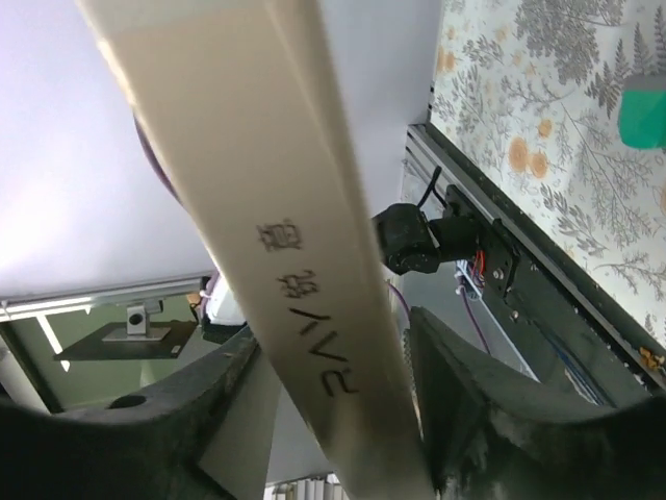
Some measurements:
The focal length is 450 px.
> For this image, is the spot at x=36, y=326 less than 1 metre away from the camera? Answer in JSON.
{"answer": false}
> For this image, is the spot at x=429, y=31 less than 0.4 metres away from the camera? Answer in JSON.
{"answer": false}
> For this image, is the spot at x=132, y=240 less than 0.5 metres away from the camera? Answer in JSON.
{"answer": false}
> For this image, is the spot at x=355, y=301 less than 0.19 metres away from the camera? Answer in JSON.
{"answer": true}
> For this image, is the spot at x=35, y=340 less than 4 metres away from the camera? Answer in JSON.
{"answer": true}
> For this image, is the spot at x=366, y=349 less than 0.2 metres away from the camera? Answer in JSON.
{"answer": true}
